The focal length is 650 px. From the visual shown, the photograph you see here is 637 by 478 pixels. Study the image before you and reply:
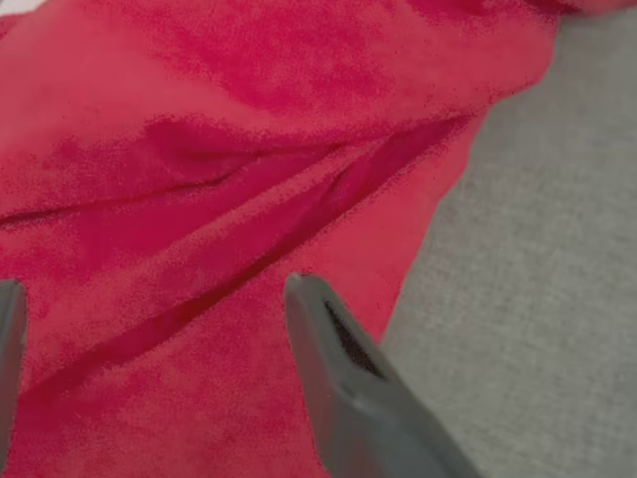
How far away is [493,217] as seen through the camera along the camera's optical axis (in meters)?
0.227

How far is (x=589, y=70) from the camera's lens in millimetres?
268

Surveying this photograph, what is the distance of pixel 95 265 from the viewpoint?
172 mm

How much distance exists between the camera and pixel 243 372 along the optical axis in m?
0.176

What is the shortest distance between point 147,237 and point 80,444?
2.29 inches

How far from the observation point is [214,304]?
0.595 feet

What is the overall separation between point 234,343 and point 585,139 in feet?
0.486

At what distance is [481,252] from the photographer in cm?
21.9

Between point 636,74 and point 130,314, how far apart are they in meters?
0.212

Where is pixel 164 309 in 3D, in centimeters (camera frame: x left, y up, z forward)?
(4.2, -2.0, 17.5)

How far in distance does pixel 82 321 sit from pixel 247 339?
1.79 inches

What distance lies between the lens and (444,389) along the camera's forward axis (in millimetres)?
194

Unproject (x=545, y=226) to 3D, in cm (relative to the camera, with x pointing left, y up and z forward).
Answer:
(-7.0, 0.4, 22.6)

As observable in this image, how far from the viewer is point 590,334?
0.680ft
